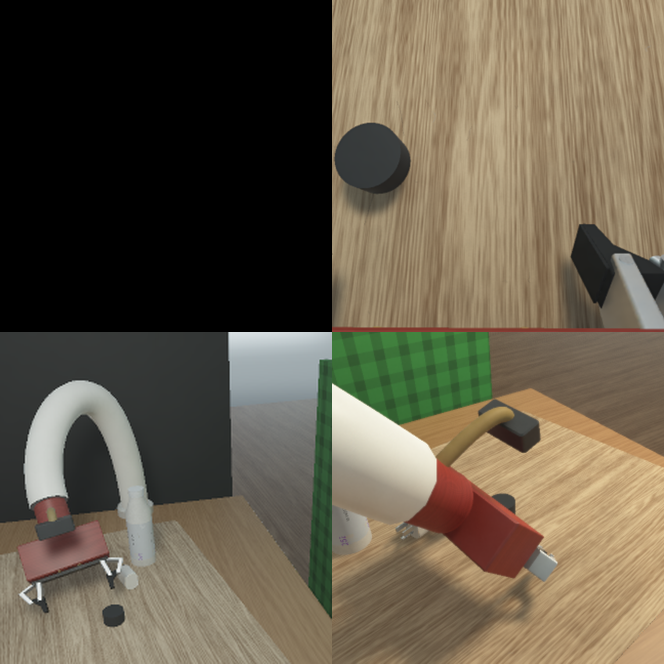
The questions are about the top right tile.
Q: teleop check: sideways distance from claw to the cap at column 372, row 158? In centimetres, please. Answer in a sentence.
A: Relative to the jaws, the side-to-side position of the cap at column 372, row 158 is 4.2 cm left.
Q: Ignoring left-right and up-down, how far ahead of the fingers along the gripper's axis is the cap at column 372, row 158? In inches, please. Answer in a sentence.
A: Along where the gripper points, the separation between its tips and the cap at column 372, row 158 is 1.4 in.
